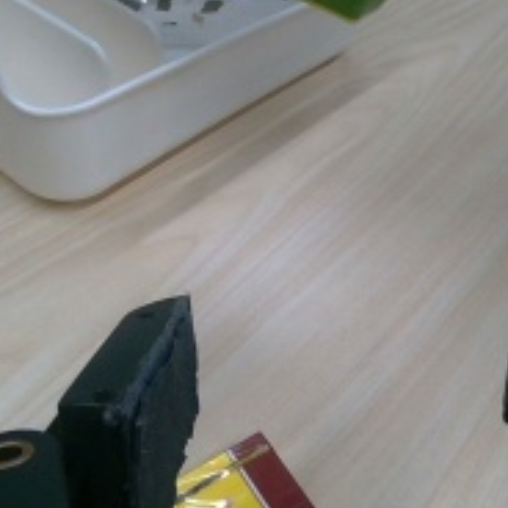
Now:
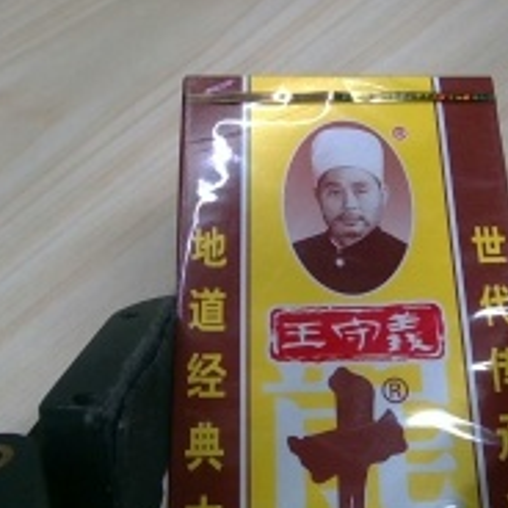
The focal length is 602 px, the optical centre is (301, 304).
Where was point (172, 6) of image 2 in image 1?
[116, 259]
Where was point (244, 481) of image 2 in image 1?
out of view
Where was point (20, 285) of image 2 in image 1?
out of view
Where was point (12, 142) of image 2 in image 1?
out of view
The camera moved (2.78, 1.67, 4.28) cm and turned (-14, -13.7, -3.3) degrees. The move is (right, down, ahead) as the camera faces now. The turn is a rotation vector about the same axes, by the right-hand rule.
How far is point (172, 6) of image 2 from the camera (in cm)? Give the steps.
In image 1: (116, 259)
Lens distortion: small
With the camera's turn undone = (116, 259) rotated by (14, 13.7, 3.3) degrees = (268, 103)
Parallax in y = 103 - 6 = 97 px
Pixels from centre = 103 - 304 = -201 px
Depth = (focal length * move down - pixels from centre * move ahead) / parallax = (602 * 1.67 - (-201) * 4.28) / 97 = (1005.34 - (-860.28)) / 97 = 1865.62 / 97 = 19.2 cm
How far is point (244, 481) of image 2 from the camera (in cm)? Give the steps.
In image 1: out of view, so can't triangulate
Depth by eye: about 7.8 cm
